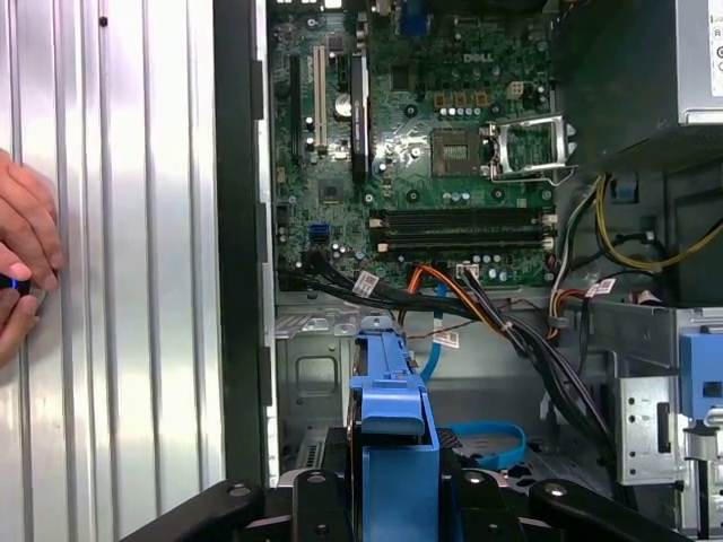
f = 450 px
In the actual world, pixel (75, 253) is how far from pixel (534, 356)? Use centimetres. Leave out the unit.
40.4

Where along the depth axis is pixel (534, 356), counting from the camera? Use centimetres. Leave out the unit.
32.9

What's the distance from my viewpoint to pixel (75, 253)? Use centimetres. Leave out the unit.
40.5

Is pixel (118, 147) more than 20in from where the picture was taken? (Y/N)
N

